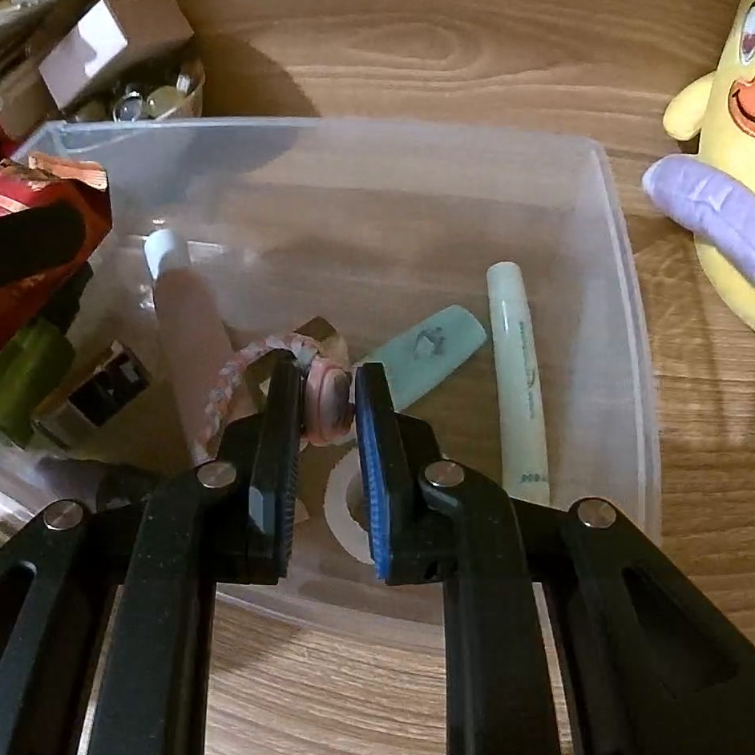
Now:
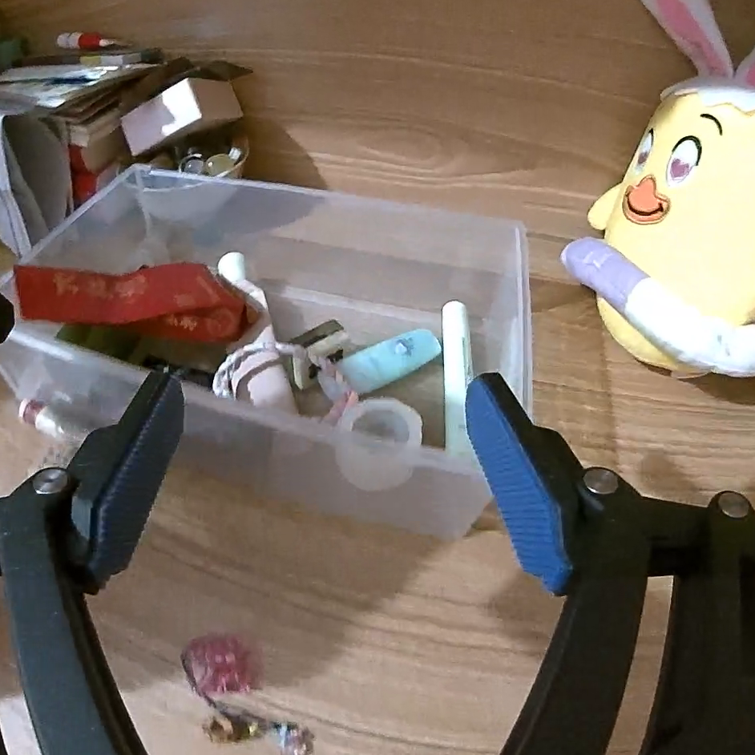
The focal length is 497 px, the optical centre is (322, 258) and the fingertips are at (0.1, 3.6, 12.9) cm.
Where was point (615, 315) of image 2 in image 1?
[730, 272]
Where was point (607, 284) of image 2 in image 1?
[732, 235]
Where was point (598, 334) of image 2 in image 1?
[692, 289]
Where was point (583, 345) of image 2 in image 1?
[673, 306]
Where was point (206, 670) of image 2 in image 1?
out of view
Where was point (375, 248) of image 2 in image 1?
[384, 185]
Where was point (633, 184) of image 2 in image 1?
[741, 80]
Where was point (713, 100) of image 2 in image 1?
out of view
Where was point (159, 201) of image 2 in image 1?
[87, 164]
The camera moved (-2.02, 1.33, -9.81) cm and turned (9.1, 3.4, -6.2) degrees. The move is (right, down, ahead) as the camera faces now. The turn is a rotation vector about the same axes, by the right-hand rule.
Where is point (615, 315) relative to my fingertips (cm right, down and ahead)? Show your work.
Match in image 1: (730, 272)
Lens distortion: significant, but it mostly cancels in the depth
Without the rotation = (730, 272) rotated by (-9.1, -3.4, 6.2) degrees = (684, 391)
Disparity in y = 391 - 315 = 76 px
Pixels from centre = 391 - 258 = 133 px
Depth = (focal length * move down - pixels from centre * move ahead) / disparity = (497 * 1.33 - 133 * (-9.81)) / 76 = (661.01 - (-1304.73)) / 76 = 1965.74 / 76 = 25.9 cm
Right of the camera: about 17.6 cm
Down from the camera: about 3.4 cm
Offset = (right, down, depth) - fingertips = (17.6, 3.4, 25.9) - (0.1, 3.6, 12.9) = (17.5, -0.2, 13.0) cm
Between the fingers? no
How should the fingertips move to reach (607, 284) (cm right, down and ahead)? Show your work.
Match in image 1: (732, 235)
Lens distortion: too large to triangulate
Depth by eye: about 22.8 cm
Right of the camera: about 14.9 cm
Down from the camera: about 1.4 cm
Offset = (right, down, depth) - fingertips = (14.9, 1.4, 22.8) - (0.1, 3.6, 12.9) = (14.8, -2.2, 9.9) cm
Between the fingers? no
